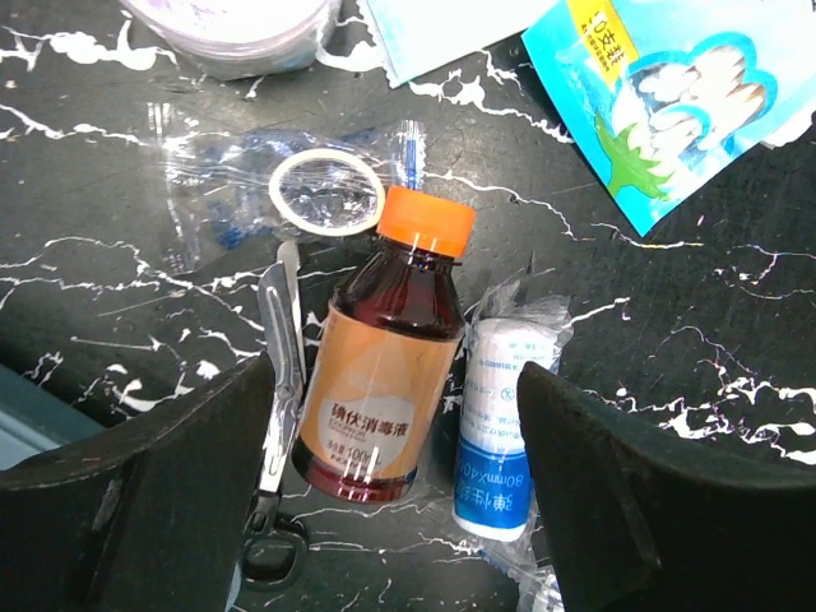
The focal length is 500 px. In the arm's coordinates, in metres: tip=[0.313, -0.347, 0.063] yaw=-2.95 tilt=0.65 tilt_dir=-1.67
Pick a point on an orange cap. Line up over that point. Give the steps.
Orange cap: pixel (427, 223)
Going straight down, the gripper lands at: (392, 372)
Error right in the picture ≈ 0.011 m
Error up in the picture ≈ 0.043 m
Picture right, in the arm's axes = (cos(yaw), sin(yaw)) = (cos(-2.95), sin(-2.95)) = (-0.982, -0.190)
Picture up, in the arm's axes = (-sin(yaw), cos(yaw)) = (0.190, -0.982)
Move = error right * picture right + error up * picture up = 0.011 * (-0.982, -0.190) + 0.043 * (0.190, -0.982) = (-0.003, -0.044) m
New position = tip + move = (0.313, -0.347) + (-0.003, -0.044) = (0.310, -0.391) m
Distance to move = sqrt((-0.003)^2 + (-0.044)^2) = 0.044 m
Already lined up (within 0.02 m)? 0.044 >= 0.02, so no
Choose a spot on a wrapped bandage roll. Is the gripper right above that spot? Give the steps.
Wrapped bandage roll: pixel (500, 435)
Going straight down, the gripper lands at: (392, 372)
Error right in the picture ≈ 0.042 m
Error up in the picture ≈ -0.034 m
Picture right, in the arm's axes = (cos(yaw), sin(yaw)) = (cos(-2.95), sin(-2.95)) = (-0.982, -0.190)
Picture up, in the arm's axes = (-sin(yaw), cos(yaw)) = (0.190, -0.982)
Move = error right * picture right + error up * picture up = 0.042 * (-0.982, -0.190) + (-0.034) * (0.190, -0.982) = (-0.048, 0.025) m
New position = tip + move = (0.313, -0.347) + (-0.048, 0.025) = (0.265, -0.322) m
Distance to move = sqrt((-0.048)^2 + 0.025^2) = 0.054 m
Lined up (within 0.02 m)? 0.054 >= 0.02, so no
